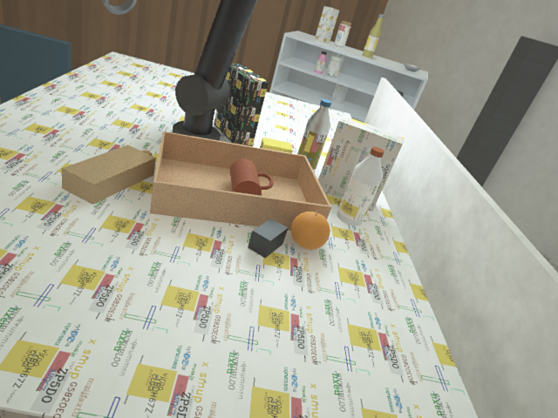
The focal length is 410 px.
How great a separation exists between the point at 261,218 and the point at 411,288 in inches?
13.62

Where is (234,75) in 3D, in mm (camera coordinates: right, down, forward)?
(-130, -395, 1195)

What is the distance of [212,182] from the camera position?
1.00 m

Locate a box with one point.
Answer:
(241, 105)

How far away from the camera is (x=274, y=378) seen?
0.58 meters

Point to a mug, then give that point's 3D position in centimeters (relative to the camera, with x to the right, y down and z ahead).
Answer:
(248, 178), at (-7.1, -7.1, 92.3)

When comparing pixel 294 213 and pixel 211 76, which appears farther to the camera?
pixel 211 76

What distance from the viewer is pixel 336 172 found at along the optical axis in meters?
1.09

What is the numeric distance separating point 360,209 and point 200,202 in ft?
1.27

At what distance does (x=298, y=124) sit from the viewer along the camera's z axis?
1.56 meters

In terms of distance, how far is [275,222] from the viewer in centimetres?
84.1

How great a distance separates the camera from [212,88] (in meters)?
1.07

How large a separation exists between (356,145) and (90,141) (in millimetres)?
676

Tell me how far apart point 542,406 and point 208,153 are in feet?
2.76

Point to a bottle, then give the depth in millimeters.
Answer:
(361, 189), 955 millimeters

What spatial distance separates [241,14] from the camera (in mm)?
970

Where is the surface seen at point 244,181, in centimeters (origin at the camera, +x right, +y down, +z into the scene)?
(-7.8, -6.2, 91.2)

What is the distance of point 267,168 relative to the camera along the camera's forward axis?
3.624 ft

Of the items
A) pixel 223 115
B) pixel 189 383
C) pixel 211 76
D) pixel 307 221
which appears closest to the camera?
pixel 189 383

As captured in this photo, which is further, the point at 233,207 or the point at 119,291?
the point at 233,207
